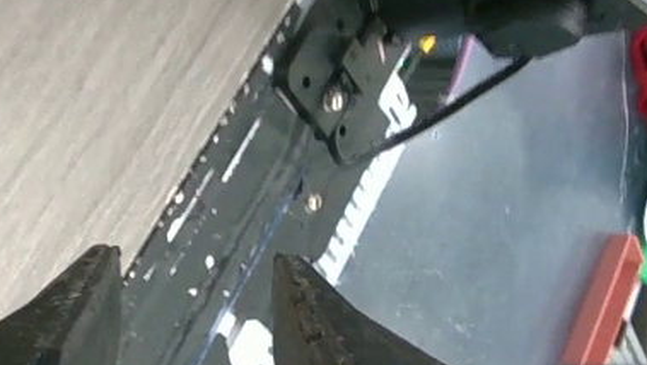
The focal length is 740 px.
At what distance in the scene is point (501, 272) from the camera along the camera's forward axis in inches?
22.94

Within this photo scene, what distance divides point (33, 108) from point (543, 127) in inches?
17.57

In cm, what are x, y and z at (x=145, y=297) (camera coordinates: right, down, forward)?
(-8.0, 5.2, 32.3)

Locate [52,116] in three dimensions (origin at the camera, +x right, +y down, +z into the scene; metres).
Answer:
(-0.106, -0.026, 0.276)

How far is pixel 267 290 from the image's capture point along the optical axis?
38.0 cm

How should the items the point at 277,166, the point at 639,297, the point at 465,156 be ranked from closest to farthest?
1. the point at 277,166
2. the point at 465,156
3. the point at 639,297

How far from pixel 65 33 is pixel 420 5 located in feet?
0.620

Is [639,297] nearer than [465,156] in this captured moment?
No

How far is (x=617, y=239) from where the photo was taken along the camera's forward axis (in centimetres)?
74.0

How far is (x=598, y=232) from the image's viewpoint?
2.379 ft

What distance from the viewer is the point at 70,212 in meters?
0.288

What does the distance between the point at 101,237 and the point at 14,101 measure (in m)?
0.070

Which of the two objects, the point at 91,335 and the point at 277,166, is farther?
the point at 277,166

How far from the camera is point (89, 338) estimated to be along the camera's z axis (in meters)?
0.100

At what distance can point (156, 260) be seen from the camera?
325mm

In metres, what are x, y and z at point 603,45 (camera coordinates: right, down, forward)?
(0.241, -0.121, 0.690)

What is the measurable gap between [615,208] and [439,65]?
1.159 feet

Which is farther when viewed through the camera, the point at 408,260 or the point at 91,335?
the point at 408,260

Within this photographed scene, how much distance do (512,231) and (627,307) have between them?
0.228 metres

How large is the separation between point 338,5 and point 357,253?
142 millimetres

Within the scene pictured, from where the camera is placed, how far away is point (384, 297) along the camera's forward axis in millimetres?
467

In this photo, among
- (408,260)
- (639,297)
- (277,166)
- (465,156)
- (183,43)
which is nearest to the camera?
(183,43)

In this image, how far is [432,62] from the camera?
0.477m
